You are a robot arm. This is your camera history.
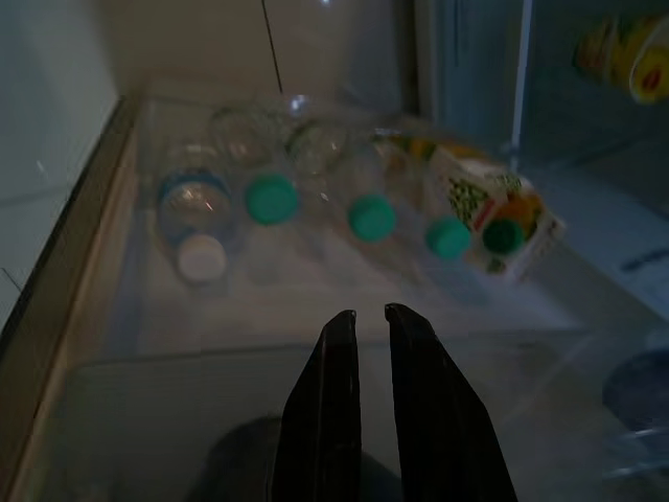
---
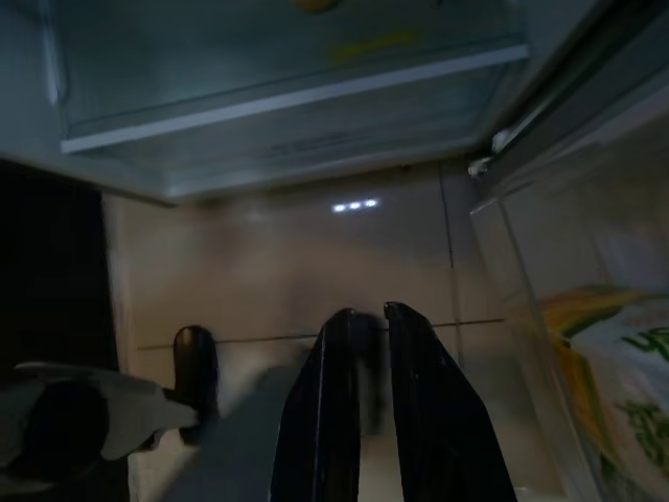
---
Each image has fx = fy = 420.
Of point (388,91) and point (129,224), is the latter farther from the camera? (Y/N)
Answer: Y.
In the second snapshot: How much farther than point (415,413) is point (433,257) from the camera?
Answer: 55.0 centimeters.
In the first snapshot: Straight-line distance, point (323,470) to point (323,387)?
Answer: 1.5 centimeters.
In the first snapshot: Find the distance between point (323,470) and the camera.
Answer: 6.4 centimeters.
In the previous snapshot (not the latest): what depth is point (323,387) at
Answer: 7.7 centimeters.
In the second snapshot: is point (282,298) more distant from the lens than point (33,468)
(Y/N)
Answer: Y.
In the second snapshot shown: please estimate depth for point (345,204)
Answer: 64.5 centimeters.
